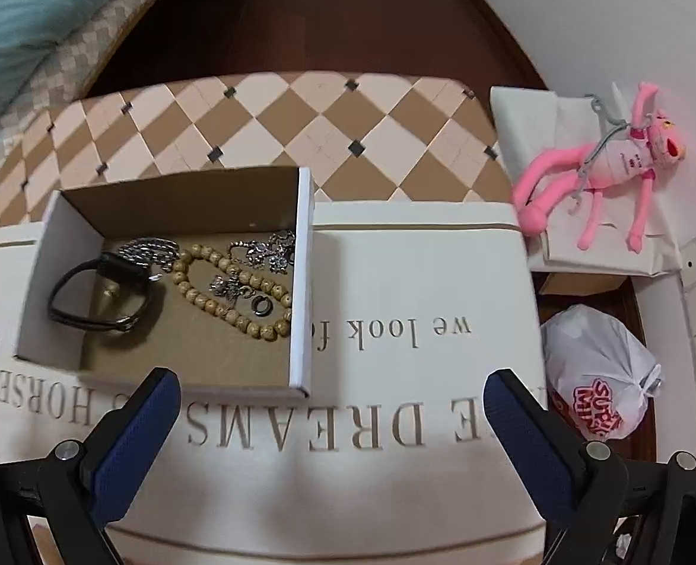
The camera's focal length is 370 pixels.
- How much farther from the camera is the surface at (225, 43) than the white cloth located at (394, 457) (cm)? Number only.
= 81.7
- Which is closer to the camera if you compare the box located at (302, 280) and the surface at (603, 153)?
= box located at (302, 280)
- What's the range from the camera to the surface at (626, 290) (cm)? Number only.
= 64.8
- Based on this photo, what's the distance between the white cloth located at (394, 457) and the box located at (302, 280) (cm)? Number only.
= 12.4
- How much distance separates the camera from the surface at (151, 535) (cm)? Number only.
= 17.2
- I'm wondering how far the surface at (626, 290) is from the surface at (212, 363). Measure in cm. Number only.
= 83.4
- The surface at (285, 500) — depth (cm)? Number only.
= 19.0
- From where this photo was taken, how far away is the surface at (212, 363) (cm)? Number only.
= 21.8
